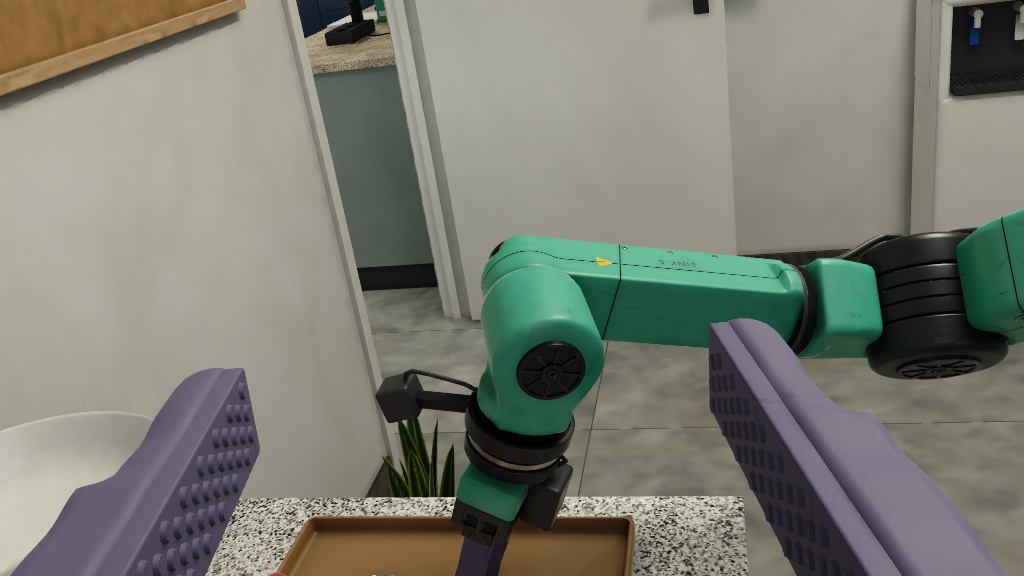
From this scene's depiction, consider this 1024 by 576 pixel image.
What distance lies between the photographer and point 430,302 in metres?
3.377

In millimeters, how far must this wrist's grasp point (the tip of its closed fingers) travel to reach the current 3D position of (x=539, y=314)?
364

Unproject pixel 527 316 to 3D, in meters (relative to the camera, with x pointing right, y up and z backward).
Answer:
(0.009, -0.016, -0.532)

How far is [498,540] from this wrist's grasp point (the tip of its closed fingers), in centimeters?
45.1

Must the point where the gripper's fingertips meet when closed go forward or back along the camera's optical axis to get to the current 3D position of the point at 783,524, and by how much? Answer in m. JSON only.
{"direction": "back", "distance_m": 0.042}

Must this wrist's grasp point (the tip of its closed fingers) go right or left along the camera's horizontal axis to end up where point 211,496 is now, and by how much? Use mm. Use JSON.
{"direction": "left", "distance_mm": 39}

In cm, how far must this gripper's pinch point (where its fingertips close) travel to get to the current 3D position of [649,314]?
46.2

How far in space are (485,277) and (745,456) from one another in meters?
0.466

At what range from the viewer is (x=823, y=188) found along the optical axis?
3.012 metres

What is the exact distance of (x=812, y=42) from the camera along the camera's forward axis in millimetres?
2832

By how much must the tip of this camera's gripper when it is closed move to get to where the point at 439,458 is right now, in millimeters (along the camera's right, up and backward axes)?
(-184, -427, -2281)

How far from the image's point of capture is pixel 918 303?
61.9 centimetres

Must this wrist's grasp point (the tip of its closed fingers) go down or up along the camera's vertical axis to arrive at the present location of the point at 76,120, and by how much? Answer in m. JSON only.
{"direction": "up", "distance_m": 0.246}

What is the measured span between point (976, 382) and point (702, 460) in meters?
0.766

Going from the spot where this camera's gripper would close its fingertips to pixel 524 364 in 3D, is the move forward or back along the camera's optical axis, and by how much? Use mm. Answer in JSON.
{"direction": "forward", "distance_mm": 366}

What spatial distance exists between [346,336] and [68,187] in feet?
3.083

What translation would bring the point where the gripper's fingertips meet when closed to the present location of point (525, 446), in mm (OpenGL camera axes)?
(14, -78, -402)

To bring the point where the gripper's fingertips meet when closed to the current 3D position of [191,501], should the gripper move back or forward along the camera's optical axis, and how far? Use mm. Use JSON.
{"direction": "back", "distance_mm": 35}

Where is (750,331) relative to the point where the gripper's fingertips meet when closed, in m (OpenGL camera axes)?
(0.045, 0.010, 0.010)

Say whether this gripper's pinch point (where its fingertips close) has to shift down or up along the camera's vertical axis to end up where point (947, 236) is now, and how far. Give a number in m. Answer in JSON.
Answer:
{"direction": "up", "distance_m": 0.052}
